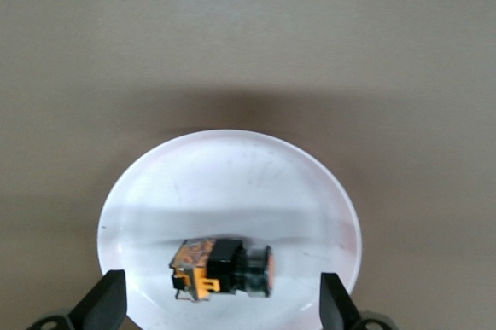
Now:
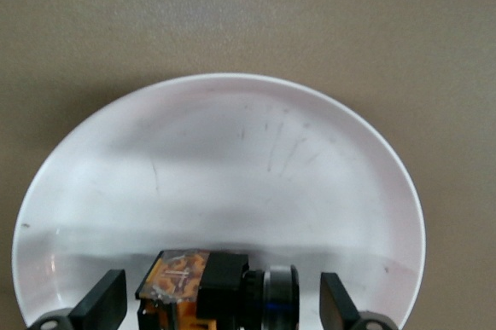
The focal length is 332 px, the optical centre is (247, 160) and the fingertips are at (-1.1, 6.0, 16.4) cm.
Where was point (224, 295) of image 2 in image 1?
[222, 264]
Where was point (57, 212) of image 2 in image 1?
[120, 218]
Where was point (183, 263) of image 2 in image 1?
[199, 247]
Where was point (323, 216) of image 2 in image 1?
[289, 211]
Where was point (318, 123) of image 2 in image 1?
[278, 151]
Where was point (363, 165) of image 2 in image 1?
[312, 176]
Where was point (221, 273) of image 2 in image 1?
[221, 252]
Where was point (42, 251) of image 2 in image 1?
[113, 241]
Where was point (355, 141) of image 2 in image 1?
[303, 161]
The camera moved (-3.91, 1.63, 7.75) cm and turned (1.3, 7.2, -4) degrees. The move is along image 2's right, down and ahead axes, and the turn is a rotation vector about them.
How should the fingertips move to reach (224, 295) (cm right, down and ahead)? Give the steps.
Match in image 1: (222, 264)
Lens distortion: small
Corrected for the turn = (222, 264) rotated by (-1.3, -7.2, 4) degrees = (171, 271)
Parallax in x = 171 - 224 = -53 px
Pixels from centre = 171 - 247 = -76 px
Depth = (focal length * move right - pixels from centre * move ahead) / parallax = (332 * (-3.91) - (-76) * 7.75) / (-53) = (-1298.12 - (-589)) / (-53) = -709.12 / (-53) = 13.4 cm
Right of the camera = (x - centre x) * depth / focal length = (224 - 247) * 13.4 / 332 = -0.9 cm
Down from the camera = (y - centre y) * depth / focal length = (295 - 160) * 13.4 / 332 = 5.4 cm
Offset = (right, down, depth) - fingertips = (-0.9, 5.4, 13.4) - (-1.1, 6.0, 16.4) = (0.2, -0.6, -3.0) cm
Between the fingers? maybe
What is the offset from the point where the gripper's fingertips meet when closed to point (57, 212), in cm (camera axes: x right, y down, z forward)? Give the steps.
Match in image 1: (120, 218)
Lens distortion: small
Corrected for the turn = (120, 218) rotated by (-1.3, -7.2, 4) degrees = (64, 218)
Parallax in x = 64 - 57 = 7 px, too small to triangulate
Depth by eye ≈ 14.5 cm
Right of the camera = (x - centre x) * depth / focal length = (57 - 247) * 14.5 / 332 = -8.3 cm
Down from the camera = (y - centre y) * depth / focal length = (212 - 160) * 14.5 / 332 = 2.3 cm
Offset = (right, down, depth) - fingertips = (-8.3, 2.3, 14.5) - (-1.1, 6.0, 16.4) = (-7.2, -3.7, -1.9) cm
Between the fingers? no
